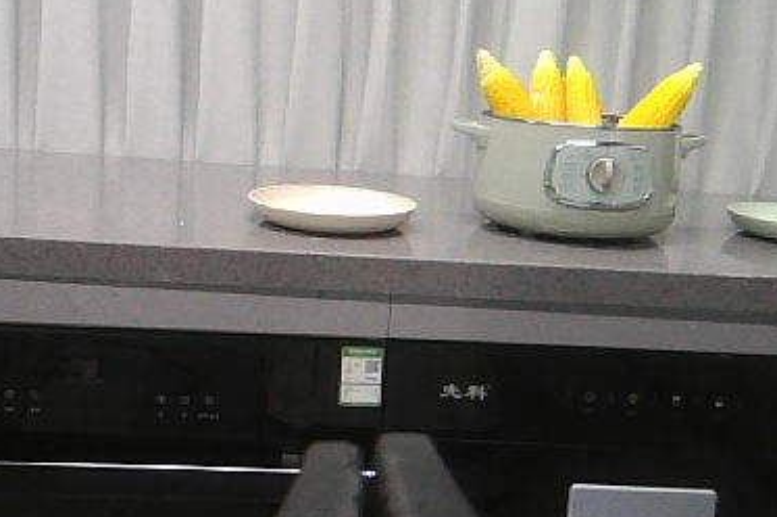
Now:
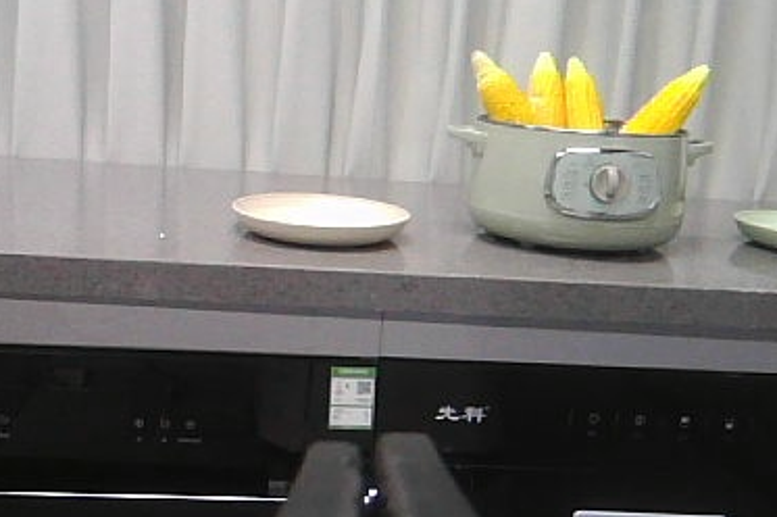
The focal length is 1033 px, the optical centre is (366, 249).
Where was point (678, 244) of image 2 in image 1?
[673, 234]
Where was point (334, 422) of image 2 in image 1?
[344, 399]
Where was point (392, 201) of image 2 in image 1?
[400, 191]
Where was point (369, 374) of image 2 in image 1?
[377, 353]
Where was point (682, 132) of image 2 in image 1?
[676, 126]
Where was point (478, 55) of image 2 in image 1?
[482, 53]
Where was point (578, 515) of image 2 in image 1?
[574, 488]
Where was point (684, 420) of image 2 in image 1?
[675, 398]
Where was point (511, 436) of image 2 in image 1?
[511, 413]
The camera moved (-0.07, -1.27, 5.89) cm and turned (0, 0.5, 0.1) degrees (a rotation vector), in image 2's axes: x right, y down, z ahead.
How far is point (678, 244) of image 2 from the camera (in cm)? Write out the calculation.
In image 1: (673, 234)
Lens distortion: small
Corrected for the turn = (673, 234) rotated by (0, -0.5, -0.1) degrees = (663, 234)
Shift in x = 663 - 678 = -15 px
Pixels from centre = 663 - 366 = 297 px
Depth = (focal length * move right - pixels from centre * move ahead) / shift = (1033 * (-0.07) - 297 * 5.89) / (-15) = (-72.31 - 1749.33) / (-15) = -1821.64 / (-15) = 121.4 cm
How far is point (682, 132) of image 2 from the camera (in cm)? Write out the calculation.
In image 1: (676, 126)
Lens distortion: small
Corrected for the turn = (676, 126) rotated by (0, -0.5, -0.1) degrees = (666, 126)
Shift in x = 666 - 682 = -16 px
Pixels from centre = 666 - 366 = 300 px
Depth = (focal length * move right - pixels from centre * move ahead) / shift = (1033 * (-0.07) - 300 * 5.89) / (-16) = (-72.31 - 1767) / (-16) = -1839.31 / (-16) = 115.0 cm
